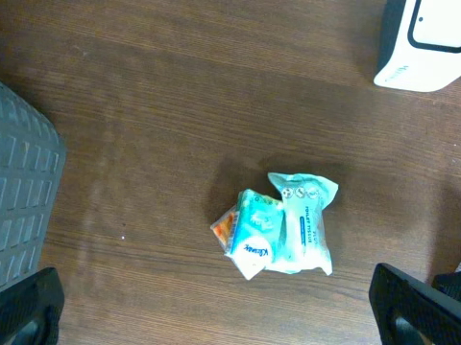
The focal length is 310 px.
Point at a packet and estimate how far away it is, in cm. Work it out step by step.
Location: (308, 191)
Edge pixels: (300, 270), (303, 175)
Span in the image = √((303 − 300)² + (270 − 175)²) = 95 px
Actual span ≈ 10.7 cm
Depth = focal length × actual span ÷ span in the image = 310 × 10.7 ÷ 95 = 34.9 cm
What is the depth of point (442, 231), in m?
0.392
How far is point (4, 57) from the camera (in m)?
0.399
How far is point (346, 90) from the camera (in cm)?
40.5
